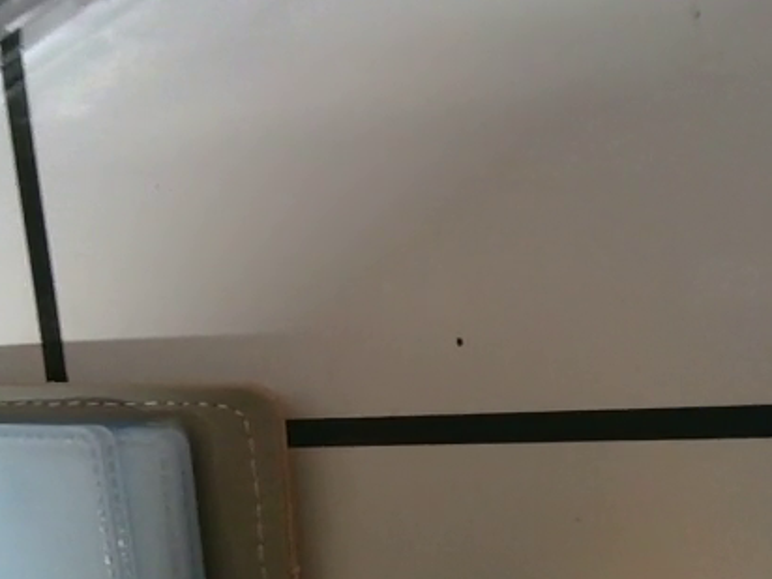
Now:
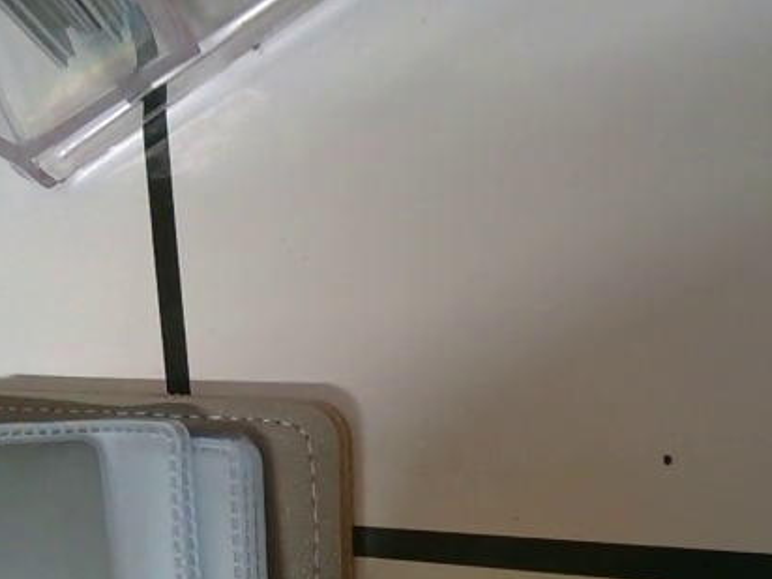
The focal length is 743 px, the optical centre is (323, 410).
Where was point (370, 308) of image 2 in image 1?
[214, 236]
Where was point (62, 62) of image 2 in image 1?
out of view
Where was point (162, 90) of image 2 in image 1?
[17, 34]
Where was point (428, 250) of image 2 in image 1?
[262, 183]
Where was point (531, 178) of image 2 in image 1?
[345, 119]
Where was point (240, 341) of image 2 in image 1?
[101, 270]
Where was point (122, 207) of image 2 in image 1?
out of view
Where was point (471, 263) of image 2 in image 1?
[299, 194]
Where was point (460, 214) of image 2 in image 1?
[288, 151]
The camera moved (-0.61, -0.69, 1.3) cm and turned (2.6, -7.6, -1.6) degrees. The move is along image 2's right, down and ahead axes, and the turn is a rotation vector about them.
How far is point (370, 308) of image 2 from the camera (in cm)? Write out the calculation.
Same point in image 1: (214, 236)
Lens distortion: small
Corrected for the turn = (214, 236) rotated by (-2.6, 7.6, 1.6) degrees = (318, 271)
Parallax in x = 318 - 370 = -52 px
Pixels from centre = 318 - 323 = -5 px
Depth = (focal length * move right - pixels from centre * move ahead) / parallax = (743 * (-0.61) - (-5) * 1.3) / (-52) = (-453.23 - (-6.5)) / (-52) = -446.73 / (-52) = 8.6 cm
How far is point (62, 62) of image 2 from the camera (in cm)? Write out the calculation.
Same point in image 1: out of view, so can't triangulate
Depth ~ 10.1 cm
